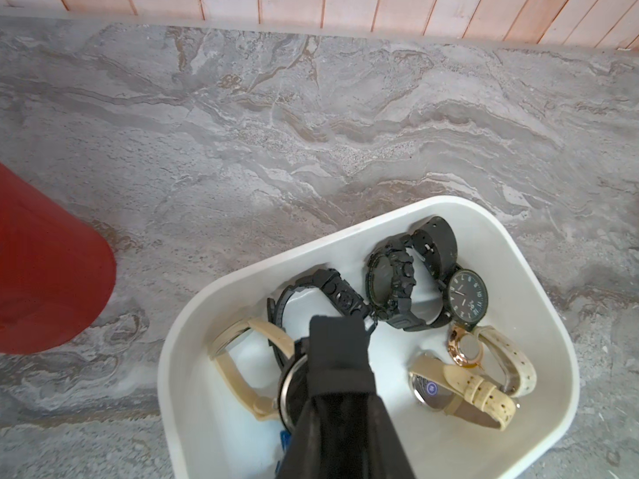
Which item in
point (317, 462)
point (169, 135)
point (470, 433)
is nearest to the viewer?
point (317, 462)

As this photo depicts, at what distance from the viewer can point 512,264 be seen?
0.200m

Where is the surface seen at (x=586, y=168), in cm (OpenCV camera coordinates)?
(31.9, -7.9, 32.5)

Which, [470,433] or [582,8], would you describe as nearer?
[470,433]

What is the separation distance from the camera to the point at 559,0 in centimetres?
36.0

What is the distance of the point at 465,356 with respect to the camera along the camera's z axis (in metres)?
0.220

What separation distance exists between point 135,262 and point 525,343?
0.295 metres

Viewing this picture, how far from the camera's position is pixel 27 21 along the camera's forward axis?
304 millimetres

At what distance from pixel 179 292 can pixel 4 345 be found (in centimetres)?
9.0

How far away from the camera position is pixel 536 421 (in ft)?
0.572

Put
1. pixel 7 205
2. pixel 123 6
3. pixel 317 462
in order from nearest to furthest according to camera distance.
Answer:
1. pixel 317 462
2. pixel 7 205
3. pixel 123 6

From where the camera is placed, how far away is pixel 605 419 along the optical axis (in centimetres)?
23.0

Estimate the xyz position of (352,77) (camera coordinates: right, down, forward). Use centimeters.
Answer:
(3.8, -17.0, 33.0)

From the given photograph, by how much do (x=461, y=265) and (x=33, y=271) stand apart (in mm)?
269

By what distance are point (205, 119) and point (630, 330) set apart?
45.2 centimetres

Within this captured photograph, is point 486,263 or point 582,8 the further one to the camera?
point 582,8

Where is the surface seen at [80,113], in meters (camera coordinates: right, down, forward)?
(-0.203, -0.101, 0.275)

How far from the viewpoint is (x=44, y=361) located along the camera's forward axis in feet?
0.692

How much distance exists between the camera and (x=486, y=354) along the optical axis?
20.3cm

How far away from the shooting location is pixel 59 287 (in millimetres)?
182

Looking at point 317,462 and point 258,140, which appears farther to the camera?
point 258,140

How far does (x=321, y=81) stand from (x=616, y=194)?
0.364 metres

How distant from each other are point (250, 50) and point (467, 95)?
0.252 m
